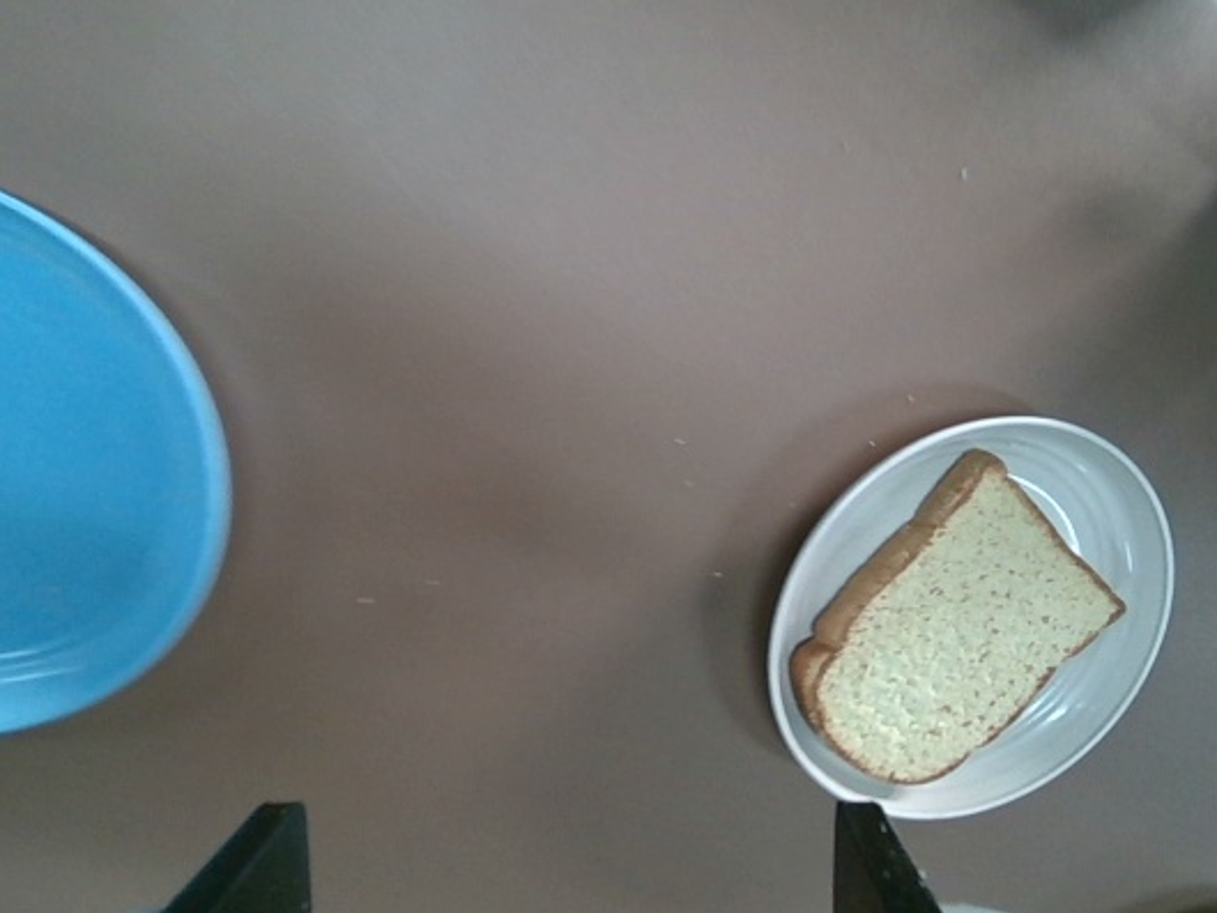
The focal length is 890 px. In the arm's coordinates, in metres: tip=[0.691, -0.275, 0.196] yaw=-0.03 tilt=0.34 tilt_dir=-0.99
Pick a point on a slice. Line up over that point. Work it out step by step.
Slice: pixel (942, 635)
Going straight down, the gripper lands at: (499, 462)
Gap right in the image ≈ 0.191 m
Gap up in the image ≈ -0.094 m
Image right, in the arm's axes = (cos(yaw), sin(yaw)) = (cos(-0.03), sin(-0.03)) = (1.000, -0.030)
Image up, in the arm's axes = (-sin(yaw), cos(yaw)) = (0.030, 1.000)
Move = gap right * image right + gap up * image up = 0.191 * (1.000, -0.030) + (-0.094) * (0.030, 1.000) = (0.188, -0.100) m
Goal = tip + move = (0.691, -0.275) + (0.188, -0.100) = (0.879, -0.375) m
Length of the move = sqrt(0.188^2 + (-0.100)^2) = 0.213 m
Lined up already (within 0.02 m)? 0.213 >= 0.02, so no
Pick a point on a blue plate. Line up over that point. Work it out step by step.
Blue plate: pixel (58, 463)
Going straight down, the gripper lands at: (499, 462)
Gap right in the image ≈ -0.154 m
Gap up in the image ≈ 0.017 m
Image right, in the arm's axes = (cos(yaw), sin(yaw)) = (cos(-0.03), sin(-0.03)) = (1.000, -0.030)
Image up, in the arm's axes = (-sin(yaw), cos(yaw)) = (0.030, 1.000)
Move = gap right * image right + gap up * image up = -0.154 * (1.000, -0.030) + 0.017 * (0.030, 1.000) = (-0.153, 0.022) m
Goal = tip + move = (0.691, -0.275) + (-0.153, 0.022) = (0.538, -0.253) m
Length of the move = sqrt((-0.153)^2 + 0.022^2) = 0.155 m
Lined up already (within 0.02 m)? 0.155 >= 0.02, so no
